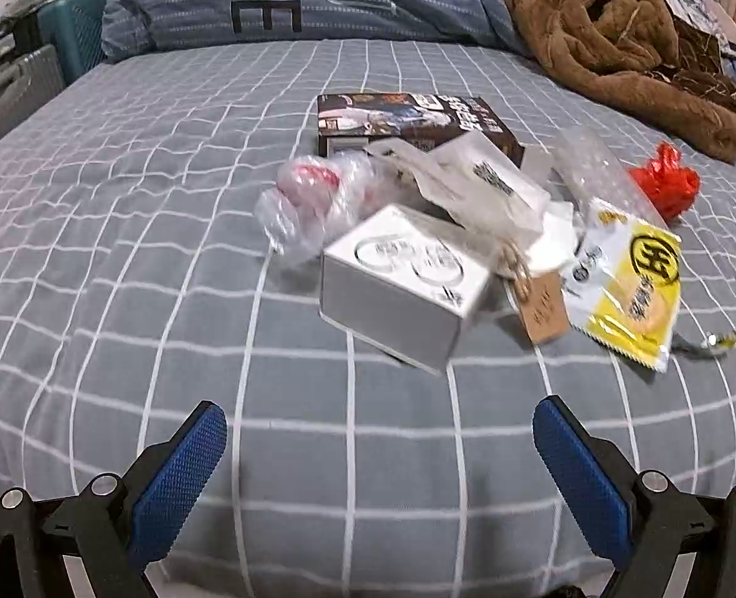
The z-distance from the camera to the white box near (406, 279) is 0.16 m.
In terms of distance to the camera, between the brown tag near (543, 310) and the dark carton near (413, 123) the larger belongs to the dark carton.
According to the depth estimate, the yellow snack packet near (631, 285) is 0.19 m from the camera.
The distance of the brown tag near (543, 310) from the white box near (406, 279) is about 0.08 m.
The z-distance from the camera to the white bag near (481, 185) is 0.22 m.
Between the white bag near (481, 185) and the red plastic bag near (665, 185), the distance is 0.20 m.
